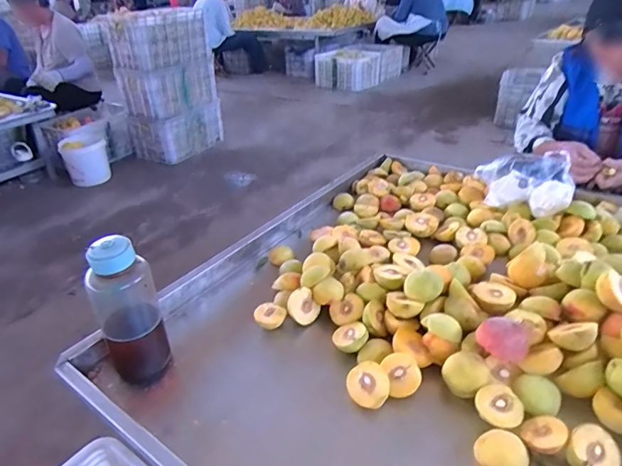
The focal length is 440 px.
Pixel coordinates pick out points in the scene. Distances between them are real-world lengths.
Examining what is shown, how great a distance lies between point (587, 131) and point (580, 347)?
829 mm

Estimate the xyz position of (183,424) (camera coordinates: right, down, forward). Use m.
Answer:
(-0.192, 0.289, 0.653)

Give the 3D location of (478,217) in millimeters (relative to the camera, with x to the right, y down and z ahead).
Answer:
(396, -36, 1076)

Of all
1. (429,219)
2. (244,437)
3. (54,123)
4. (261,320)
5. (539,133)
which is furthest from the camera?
(54,123)

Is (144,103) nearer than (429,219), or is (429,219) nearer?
(429,219)

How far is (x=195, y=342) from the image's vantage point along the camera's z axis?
32.42 inches

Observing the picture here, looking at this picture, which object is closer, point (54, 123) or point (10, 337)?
point (10, 337)

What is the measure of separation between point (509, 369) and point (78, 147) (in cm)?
252.5

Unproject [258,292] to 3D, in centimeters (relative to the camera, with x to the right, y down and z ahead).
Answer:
(-11.0, 12.3, 91.0)

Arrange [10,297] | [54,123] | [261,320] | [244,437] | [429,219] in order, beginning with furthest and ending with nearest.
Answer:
[54,123] > [10,297] > [429,219] > [261,320] > [244,437]

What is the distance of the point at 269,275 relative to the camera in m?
0.97

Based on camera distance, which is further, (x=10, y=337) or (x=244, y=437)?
(x=10, y=337)

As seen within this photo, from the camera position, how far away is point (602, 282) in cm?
69.5

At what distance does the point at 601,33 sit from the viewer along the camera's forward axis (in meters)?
1.08

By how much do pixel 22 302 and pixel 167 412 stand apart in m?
1.10

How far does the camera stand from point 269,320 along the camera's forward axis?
0.80 m

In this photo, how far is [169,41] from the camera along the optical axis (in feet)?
7.46

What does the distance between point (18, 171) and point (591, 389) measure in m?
2.62

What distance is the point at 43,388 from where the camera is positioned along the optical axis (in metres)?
1.19

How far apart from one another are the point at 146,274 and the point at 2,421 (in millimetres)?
860

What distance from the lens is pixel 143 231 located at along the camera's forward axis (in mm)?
1977

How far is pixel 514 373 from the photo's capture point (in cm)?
68.0

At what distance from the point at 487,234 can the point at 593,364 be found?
39.4 centimetres
